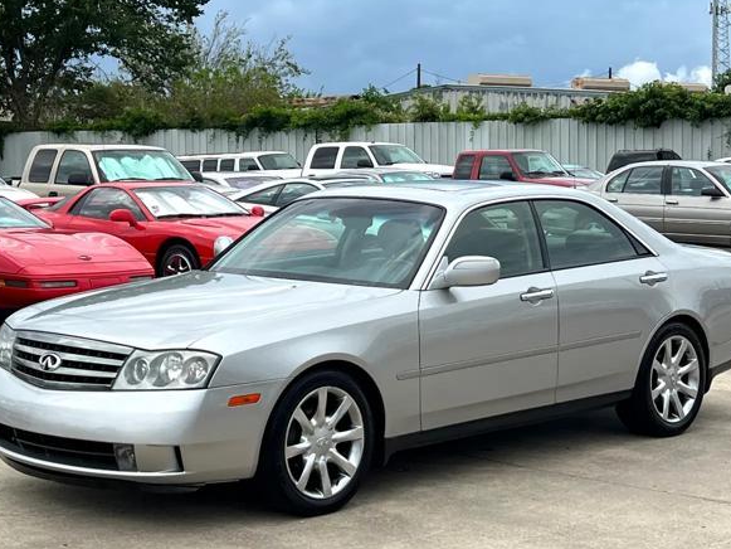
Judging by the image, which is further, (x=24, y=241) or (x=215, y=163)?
(x=215, y=163)

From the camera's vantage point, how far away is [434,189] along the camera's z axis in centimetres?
737

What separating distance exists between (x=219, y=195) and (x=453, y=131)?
791 inches

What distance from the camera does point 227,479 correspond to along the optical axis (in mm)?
5735

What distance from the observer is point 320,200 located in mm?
7534

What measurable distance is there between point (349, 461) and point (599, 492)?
133 cm

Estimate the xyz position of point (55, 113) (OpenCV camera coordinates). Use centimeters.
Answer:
(-1226, -635, 5243)

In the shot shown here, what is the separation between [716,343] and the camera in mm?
8092

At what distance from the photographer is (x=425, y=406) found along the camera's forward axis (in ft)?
21.2

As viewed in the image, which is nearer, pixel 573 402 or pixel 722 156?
pixel 573 402

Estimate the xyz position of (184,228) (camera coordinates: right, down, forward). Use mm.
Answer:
(-2108, -534, 15407)

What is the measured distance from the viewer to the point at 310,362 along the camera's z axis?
5.90 metres

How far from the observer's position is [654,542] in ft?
18.7

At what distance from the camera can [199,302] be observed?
249 inches

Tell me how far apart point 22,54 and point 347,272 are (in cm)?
4522

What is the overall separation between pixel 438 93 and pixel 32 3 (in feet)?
49.6

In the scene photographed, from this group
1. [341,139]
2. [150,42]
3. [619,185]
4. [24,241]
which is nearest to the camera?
[24,241]

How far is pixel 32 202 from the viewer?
63.0ft

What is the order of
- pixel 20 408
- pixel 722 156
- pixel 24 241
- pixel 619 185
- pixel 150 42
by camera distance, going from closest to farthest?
pixel 20 408, pixel 24 241, pixel 619 185, pixel 722 156, pixel 150 42

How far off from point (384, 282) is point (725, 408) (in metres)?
3.31

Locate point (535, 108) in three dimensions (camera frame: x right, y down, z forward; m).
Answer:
(4.45, -4.34, 34.70)

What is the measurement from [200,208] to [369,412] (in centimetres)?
1035

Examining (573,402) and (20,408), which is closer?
(20,408)
